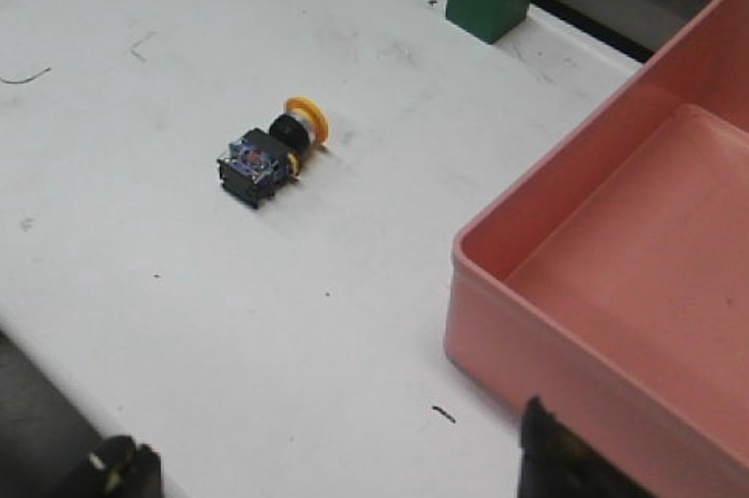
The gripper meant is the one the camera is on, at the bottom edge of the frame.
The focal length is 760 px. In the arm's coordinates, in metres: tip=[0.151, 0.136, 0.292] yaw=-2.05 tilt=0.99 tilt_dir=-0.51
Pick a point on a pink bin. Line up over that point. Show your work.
Pink bin: at (636, 286)
Going straight down, the gripper lands: below the picture
Error right in the picture ≈ 0.201 m
Error up in the picture ≈ 0.231 m
Picture right, in the arm's axes = (cos(yaw), sin(yaw)) = (cos(-2.05), sin(-2.05)) = (-0.461, -0.887)
Picture up, in the arm's axes = (-sin(yaw), cos(yaw)) = (0.887, -0.461)
Move = error right * picture right + error up * picture up = 0.201 * (-0.461, -0.887) + 0.231 * (0.887, -0.461) = (0.112, -0.285) m
New position = tip + move = (0.151, 0.136) + (0.112, -0.285) = (0.263, -0.149) m
Length of the move = sqrt(0.112^2 + (-0.285)^2) = 0.306 m
Already lined up (within 0.02 m)? 0.306 >= 0.02, so no
